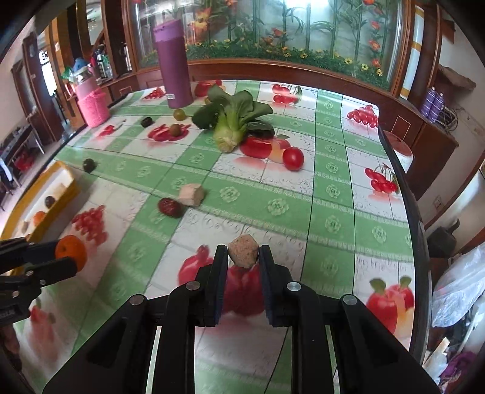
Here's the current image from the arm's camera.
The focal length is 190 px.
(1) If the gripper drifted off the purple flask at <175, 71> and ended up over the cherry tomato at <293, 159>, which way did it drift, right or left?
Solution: right
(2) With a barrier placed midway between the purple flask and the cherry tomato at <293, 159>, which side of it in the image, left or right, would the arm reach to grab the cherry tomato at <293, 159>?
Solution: right
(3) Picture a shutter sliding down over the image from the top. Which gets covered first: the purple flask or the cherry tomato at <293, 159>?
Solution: the purple flask
